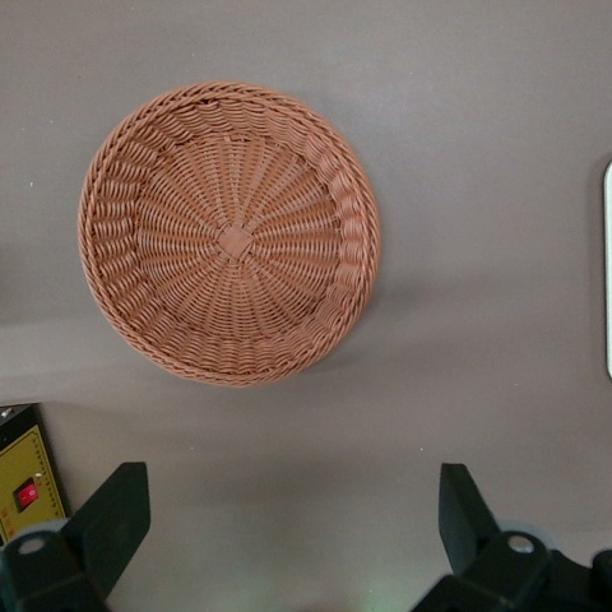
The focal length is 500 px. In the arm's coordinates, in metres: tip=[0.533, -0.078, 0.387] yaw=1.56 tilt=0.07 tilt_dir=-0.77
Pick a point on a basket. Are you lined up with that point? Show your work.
Basket: at (231, 223)
Going straight down, the gripper lands at: (337, 289)
Offset right in the picture ≈ -0.111 m
Offset up in the picture ≈ 0.068 m
Picture right, in the arm's axes = (cos(yaw), sin(yaw)) = (cos(1.56), sin(1.56)) = (0.011, 1.000)
Picture up, in the arm's axes = (-sin(yaw), cos(yaw)) = (-1.000, 0.011)
Move = offset right * picture right + offset up * picture up = -0.111 * (0.011, 1.000) + 0.068 * (-1.000, 0.011) = (-0.069, -0.110) m
New position = tip + move = (0.533, -0.078) + (-0.069, -0.110) = (0.464, -0.188) m
Length of the move = sqrt((-0.069)^2 + (-0.110)^2) = 0.130 m
Lined up (within 0.02 m)? 0.130 >= 0.02, so no
